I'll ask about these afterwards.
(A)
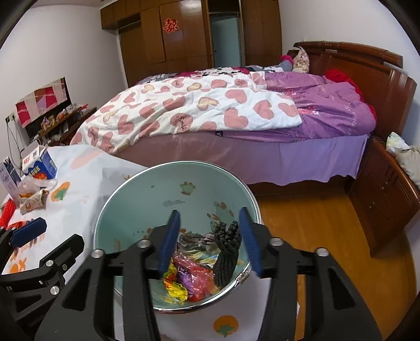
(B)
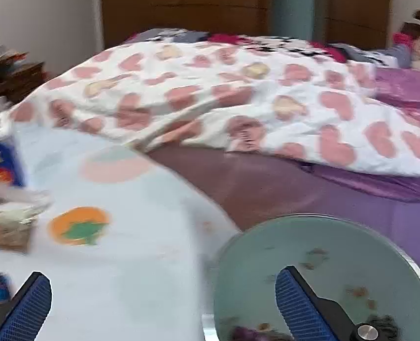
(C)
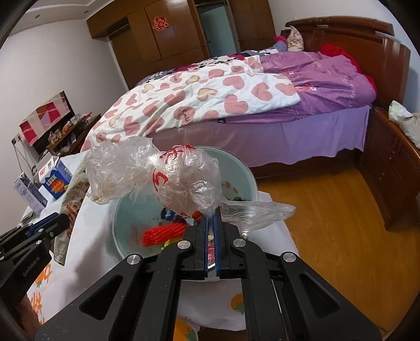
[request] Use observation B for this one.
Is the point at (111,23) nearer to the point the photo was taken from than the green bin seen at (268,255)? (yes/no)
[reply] No.
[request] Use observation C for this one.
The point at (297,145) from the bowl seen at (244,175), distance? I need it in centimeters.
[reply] Best guess: 67.1 cm.
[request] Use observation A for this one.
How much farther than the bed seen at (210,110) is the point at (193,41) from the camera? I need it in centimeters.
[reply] The point at (193,41) sits 160.3 cm further back.
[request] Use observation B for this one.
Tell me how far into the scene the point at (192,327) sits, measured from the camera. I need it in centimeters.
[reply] Looks like 18.0 cm.
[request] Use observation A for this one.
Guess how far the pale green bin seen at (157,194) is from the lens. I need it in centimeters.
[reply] About 29.1 cm.
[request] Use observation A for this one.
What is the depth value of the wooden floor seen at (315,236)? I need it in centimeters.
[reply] Estimated at 70.3 cm.
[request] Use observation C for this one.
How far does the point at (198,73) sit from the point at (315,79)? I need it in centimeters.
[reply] About 78.6 cm apart.
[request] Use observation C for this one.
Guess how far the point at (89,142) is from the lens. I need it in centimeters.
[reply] Roughly 84.6 cm from the viewpoint.
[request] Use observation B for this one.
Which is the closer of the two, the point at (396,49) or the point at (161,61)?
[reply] the point at (161,61)
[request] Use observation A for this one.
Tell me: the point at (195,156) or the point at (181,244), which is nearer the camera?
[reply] Going with the point at (181,244).
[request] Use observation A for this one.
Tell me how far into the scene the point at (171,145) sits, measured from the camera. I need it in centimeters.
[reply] It's roughly 73.5 cm from the lens.
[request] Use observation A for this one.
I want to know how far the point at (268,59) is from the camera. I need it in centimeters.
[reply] Looks like 241.8 cm.
